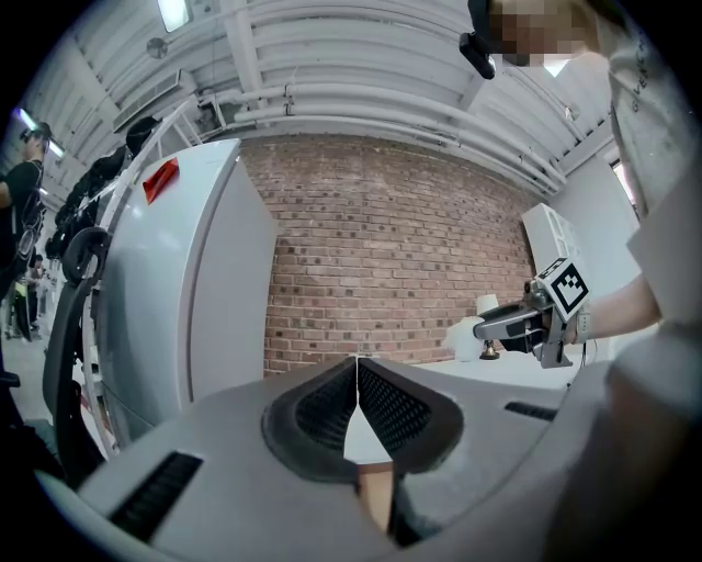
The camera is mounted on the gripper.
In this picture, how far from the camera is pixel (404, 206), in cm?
105.9 cm
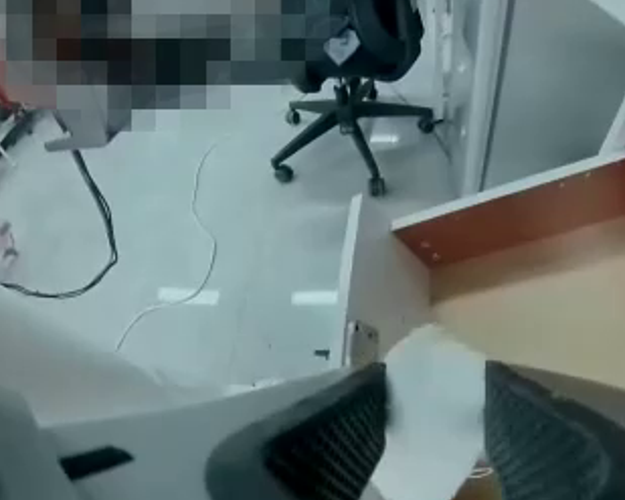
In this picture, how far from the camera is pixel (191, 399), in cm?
86.9 cm
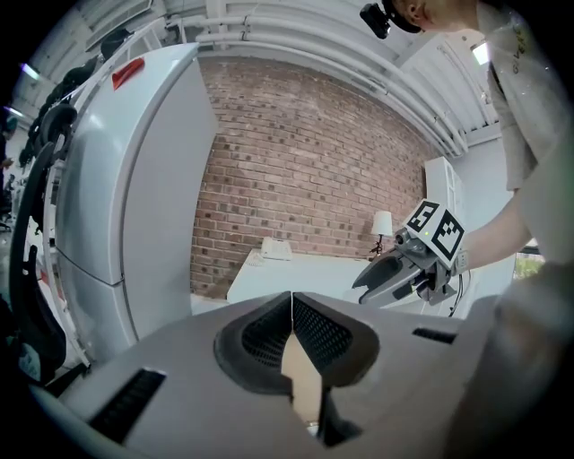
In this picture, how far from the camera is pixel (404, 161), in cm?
110.7 cm
